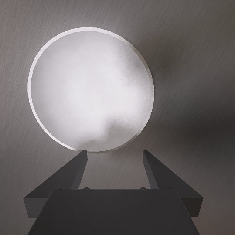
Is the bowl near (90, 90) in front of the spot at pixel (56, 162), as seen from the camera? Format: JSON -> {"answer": true}
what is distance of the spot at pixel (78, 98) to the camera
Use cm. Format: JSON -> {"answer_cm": 17.7}
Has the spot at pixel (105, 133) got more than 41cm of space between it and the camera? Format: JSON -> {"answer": false}
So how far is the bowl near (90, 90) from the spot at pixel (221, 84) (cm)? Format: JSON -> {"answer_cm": 18.3}
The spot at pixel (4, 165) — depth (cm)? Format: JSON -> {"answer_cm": 20.8}
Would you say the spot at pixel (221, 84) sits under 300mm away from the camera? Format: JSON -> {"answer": true}
